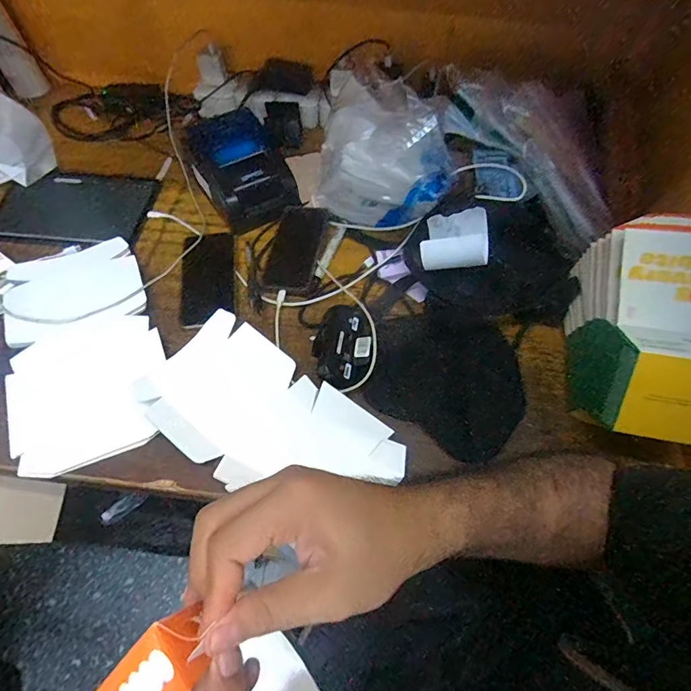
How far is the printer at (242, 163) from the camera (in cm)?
68.4
